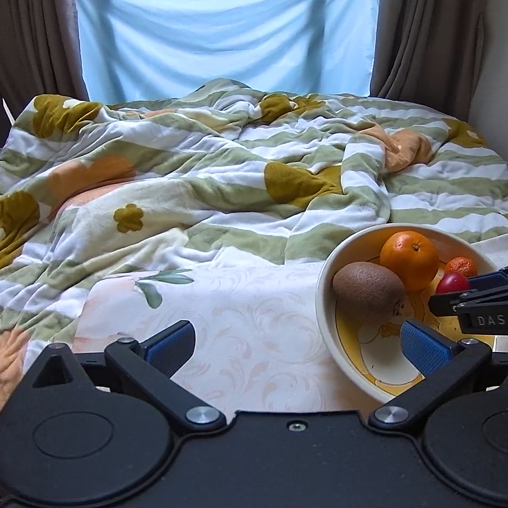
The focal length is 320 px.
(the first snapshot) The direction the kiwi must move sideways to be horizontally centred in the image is left.
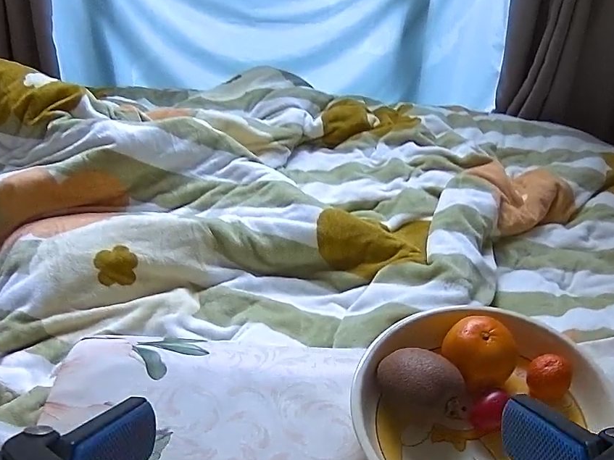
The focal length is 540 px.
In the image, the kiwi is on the right.
